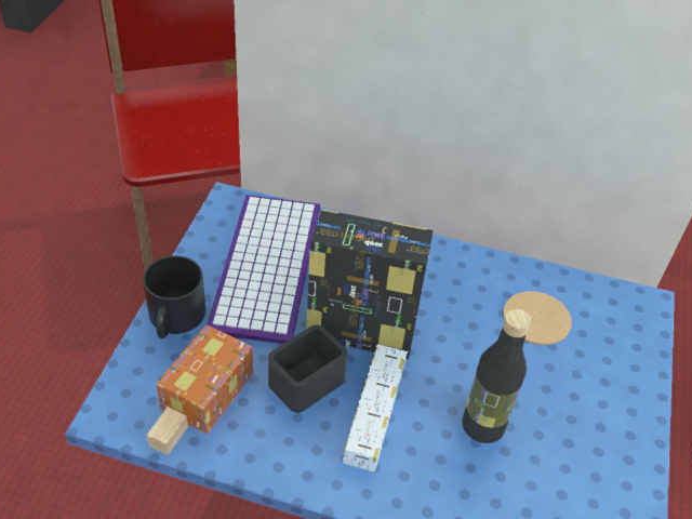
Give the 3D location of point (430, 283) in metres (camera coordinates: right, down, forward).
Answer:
(0.135, 0.039, 1.364)

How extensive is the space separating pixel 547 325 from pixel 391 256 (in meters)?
0.335

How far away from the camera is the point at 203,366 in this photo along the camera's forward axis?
45.23 inches

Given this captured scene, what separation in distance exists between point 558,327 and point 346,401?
35.6cm

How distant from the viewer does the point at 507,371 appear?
1.060m

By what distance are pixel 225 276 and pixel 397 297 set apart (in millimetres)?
308

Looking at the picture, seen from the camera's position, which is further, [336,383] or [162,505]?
[162,505]

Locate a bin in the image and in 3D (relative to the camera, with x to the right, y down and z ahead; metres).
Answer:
[305,362], at (-0.059, 0.150, 1.238)

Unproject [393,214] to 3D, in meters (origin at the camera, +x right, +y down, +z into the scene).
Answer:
(0.090, -0.086, 1.632)

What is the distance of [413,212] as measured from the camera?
5.293 feet

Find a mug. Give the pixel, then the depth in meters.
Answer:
[172,284], 1.306 meters

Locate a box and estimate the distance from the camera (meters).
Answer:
(374,409), 1.151 meters

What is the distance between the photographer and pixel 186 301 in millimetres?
1218

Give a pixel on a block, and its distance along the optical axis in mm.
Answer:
(167,430), 1115 mm

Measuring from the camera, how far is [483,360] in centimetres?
108.0

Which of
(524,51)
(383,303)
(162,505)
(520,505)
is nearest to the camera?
(520,505)

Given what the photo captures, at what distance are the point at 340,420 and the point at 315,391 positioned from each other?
2.07 inches

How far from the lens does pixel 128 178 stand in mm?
2194

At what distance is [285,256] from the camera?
1.362 metres

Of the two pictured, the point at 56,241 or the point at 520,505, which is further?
the point at 56,241

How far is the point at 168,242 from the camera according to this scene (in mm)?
2674
